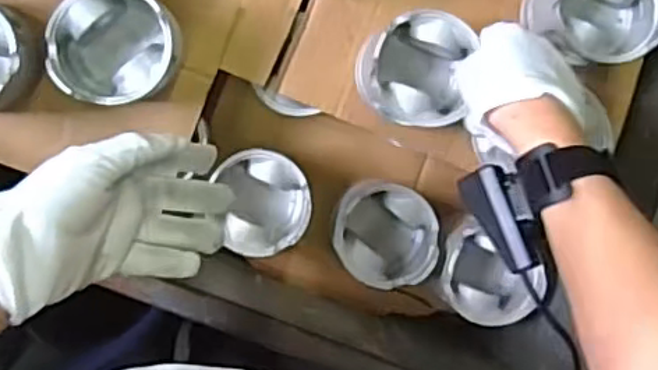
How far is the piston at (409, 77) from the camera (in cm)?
63.9
